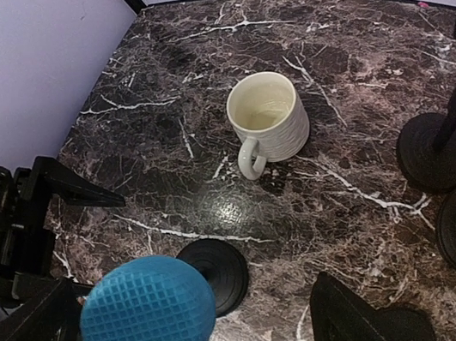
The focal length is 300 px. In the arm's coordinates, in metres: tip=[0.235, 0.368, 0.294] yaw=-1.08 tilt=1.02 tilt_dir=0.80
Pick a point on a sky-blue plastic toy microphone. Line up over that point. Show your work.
Sky-blue plastic toy microphone: pixel (159, 303)
Going straight down, the gripper lands at: (195, 297)
Error right in the image ~ -0.002 m
Error up in the image ~ -0.002 m
Image right, in the arm's axes = (cos(yaw), sin(yaw)) = (cos(-1.08), sin(-1.08)) = (0.471, -0.882)
Image up, in the arm's axes = (-sin(yaw), cos(yaw)) = (0.882, 0.471)
Move = error right * image right + error up * image up = -0.002 * (0.471, -0.882) + (-0.002) * (0.882, 0.471) = (-0.003, 0.001) m
Goal = tip + move = (0.235, 0.368) + (-0.003, 0.001) = (0.232, 0.369) m
Length of the move = sqrt((-0.003)**2 + 0.001**2) = 0.003 m
Lined up already (within 0.02 m)? 0.003 < 0.02, so yes
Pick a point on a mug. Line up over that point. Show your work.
Mug: pixel (265, 110)
Going straight down, the gripper lands at: (195, 297)
Error right in the image ~ -0.011 m, after correcting for the viewing angle (in raw pixels, the point is right of the landing spot)
Error up in the image ~ 0.238 m
Image right, in the arm's axes = (cos(yaw), sin(yaw)) = (cos(-1.08), sin(-1.08)) = (0.471, -0.882)
Image up, in the arm's axes = (-sin(yaw), cos(yaw)) = (0.882, 0.471)
Move = error right * image right + error up * image up = -0.011 * (0.471, -0.882) + 0.238 * (0.882, 0.471) = (0.205, 0.122) m
Goal = tip + move = (0.235, 0.368) + (0.205, 0.122) = (0.440, 0.490) m
Length of the move = sqrt(0.205**2 + 0.122**2) = 0.239 m
Lined up already (within 0.02 m)? 0.239 >= 0.02, so no
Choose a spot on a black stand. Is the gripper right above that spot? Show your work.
Black stand: pixel (220, 262)
Going straight down, the gripper lands at: (195, 297)
Error right in the image ~ -0.099 m, after correcting for the viewing angle (in raw pixels, the point is right of the landing spot)
Error up in the image ~ 0.045 m
Image right, in the arm's axes = (cos(yaw), sin(yaw)) = (cos(-1.08), sin(-1.08)) = (0.471, -0.882)
Image up, in the arm's axes = (-sin(yaw), cos(yaw)) = (0.882, 0.471)
Move = error right * image right + error up * image up = -0.099 * (0.471, -0.882) + 0.045 * (0.882, 0.471) = (-0.007, 0.109) m
Goal = tip + move = (0.235, 0.368) + (-0.007, 0.109) = (0.228, 0.477) m
Length of the move = sqrt((-0.007)**2 + 0.109**2) = 0.109 m
Lined up (within 0.02 m)? 0.109 >= 0.02, so no
